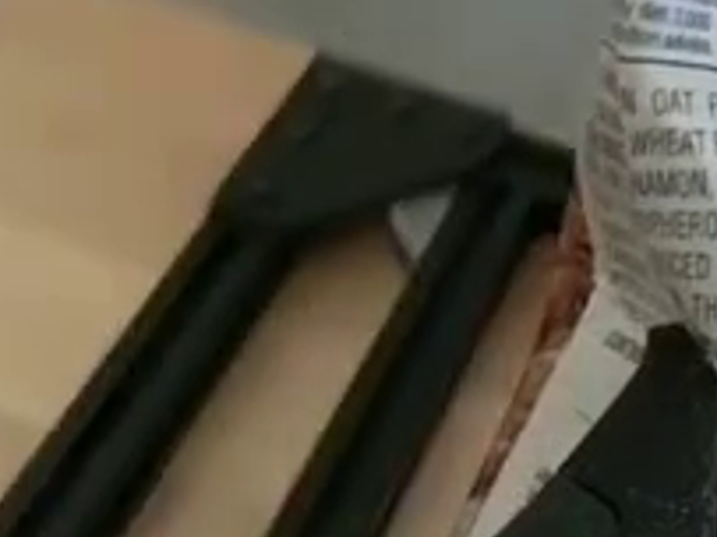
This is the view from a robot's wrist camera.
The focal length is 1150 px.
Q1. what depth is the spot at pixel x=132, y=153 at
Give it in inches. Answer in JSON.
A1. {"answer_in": 13.1}

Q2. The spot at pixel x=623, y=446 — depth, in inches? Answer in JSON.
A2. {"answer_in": 3.1}

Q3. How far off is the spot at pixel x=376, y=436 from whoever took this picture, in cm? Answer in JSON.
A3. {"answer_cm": 28.5}

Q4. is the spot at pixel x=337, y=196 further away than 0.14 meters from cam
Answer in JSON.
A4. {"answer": true}

